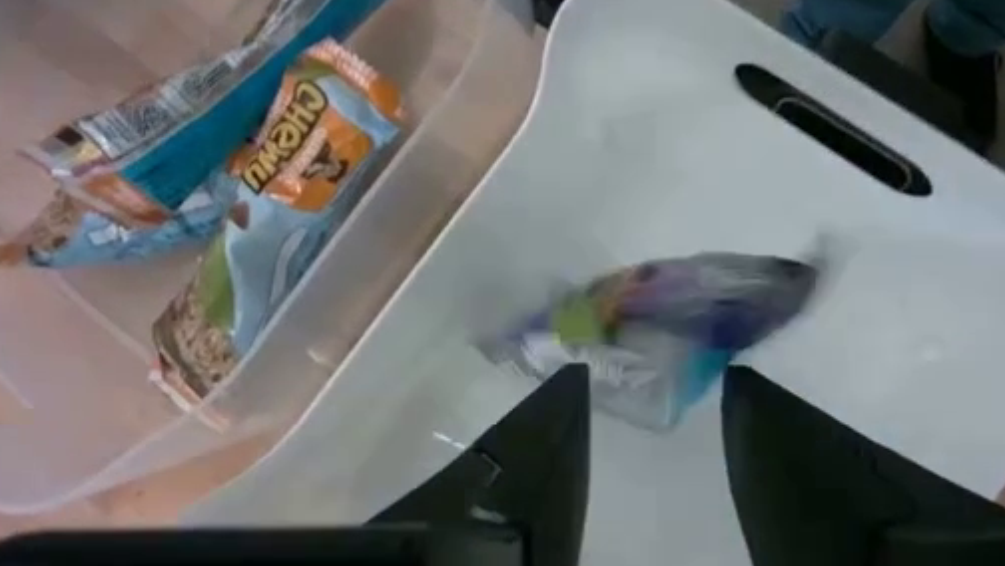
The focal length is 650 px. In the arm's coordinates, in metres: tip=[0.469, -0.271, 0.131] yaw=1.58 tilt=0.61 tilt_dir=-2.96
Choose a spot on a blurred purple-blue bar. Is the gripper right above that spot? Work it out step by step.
Blurred purple-blue bar: at (663, 321)
Where the gripper would land: (668, 416)
Gap right in the image ≈ -0.001 m
Gap up in the image ≈ 0.027 m
Image right, in the arm's axes = (cos(yaw), sin(yaw)) = (cos(1.58), sin(1.58)) = (-0.009, 1.000)
Image up, in the arm's axes = (-sin(yaw), cos(yaw)) = (-1.000, -0.009)
Move = gap right × image right + gap up × image up = -0.001 × (-0.009, 1.000) + 0.027 × (-1.000, -0.009) = (-0.027, -0.001) m
New position = tip + move = (0.469, -0.271) + (-0.027, -0.001) = (0.442, -0.272) m
Length of the move = √((-0.027)² + (-0.001)²) = 0.027 m
Lined up (within 0.02 m)? 0.027 ≥ 0.02, so no
